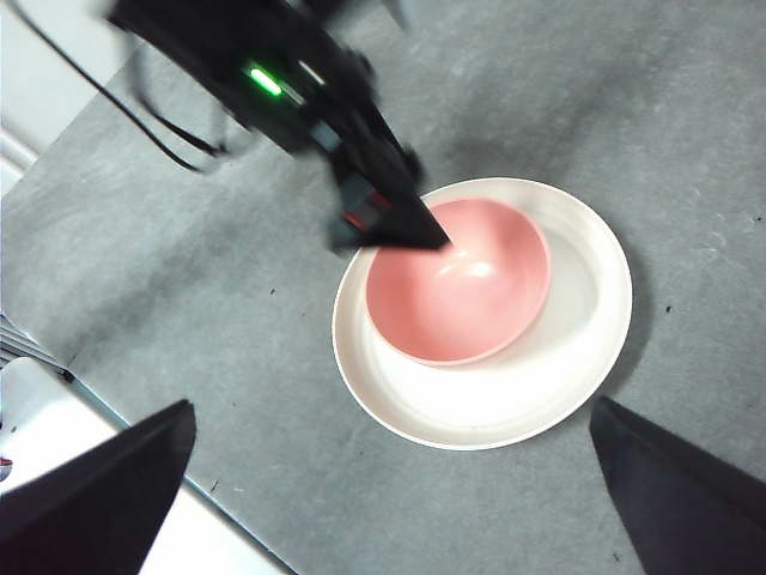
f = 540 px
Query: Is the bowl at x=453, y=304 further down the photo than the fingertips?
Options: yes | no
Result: no
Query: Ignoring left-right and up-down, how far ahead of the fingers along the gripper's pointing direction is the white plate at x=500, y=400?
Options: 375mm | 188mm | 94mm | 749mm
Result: 188mm
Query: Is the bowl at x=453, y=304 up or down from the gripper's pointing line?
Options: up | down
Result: down
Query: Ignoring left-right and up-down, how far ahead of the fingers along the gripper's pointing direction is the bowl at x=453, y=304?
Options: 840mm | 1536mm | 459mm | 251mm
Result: 251mm
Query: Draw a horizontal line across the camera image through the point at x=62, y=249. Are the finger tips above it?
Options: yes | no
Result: no
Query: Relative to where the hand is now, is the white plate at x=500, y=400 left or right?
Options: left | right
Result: right
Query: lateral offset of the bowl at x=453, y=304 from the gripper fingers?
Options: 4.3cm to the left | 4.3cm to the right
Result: 4.3cm to the right
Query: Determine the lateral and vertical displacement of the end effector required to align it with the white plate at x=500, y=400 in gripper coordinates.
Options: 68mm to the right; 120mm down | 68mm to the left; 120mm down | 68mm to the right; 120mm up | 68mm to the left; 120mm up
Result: 68mm to the right; 120mm down
